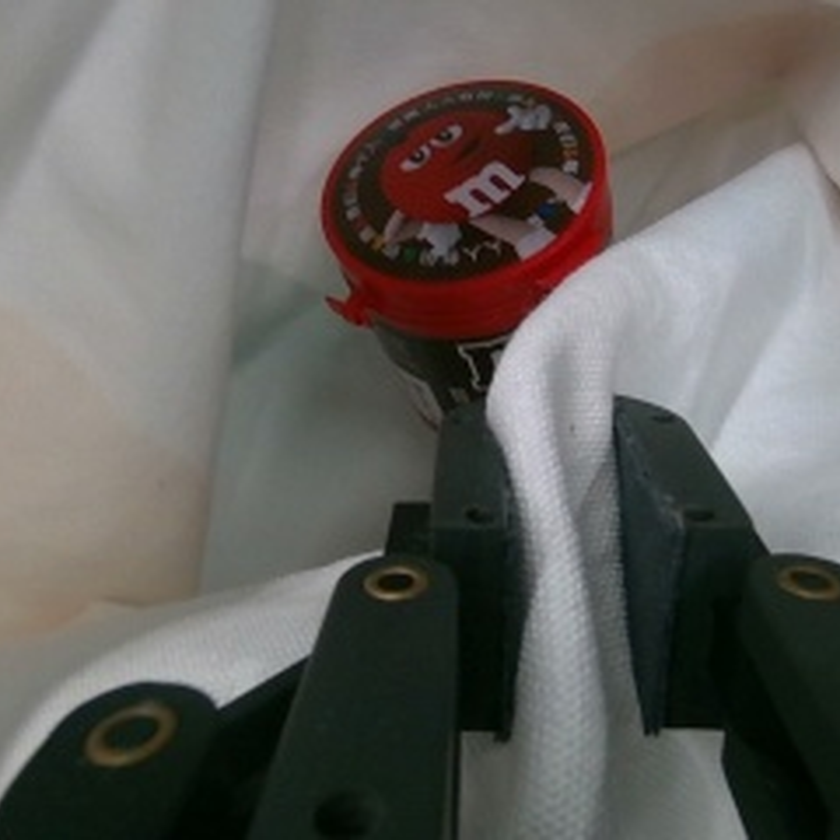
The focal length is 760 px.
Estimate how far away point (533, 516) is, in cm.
8.5
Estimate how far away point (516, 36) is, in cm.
22.1
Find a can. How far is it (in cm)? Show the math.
Location: (467, 215)
Opposite edges: (368, 327), (556, 97)
Span in the image = √((556 − 368)² + (327 − 97)²) = 297 px
Actual span ≈ 6.7 cm
Depth = focal length × actual span ÷ span in the image = 760 × 6.7 ÷ 297 = 17.1 cm
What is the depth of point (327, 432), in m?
0.226
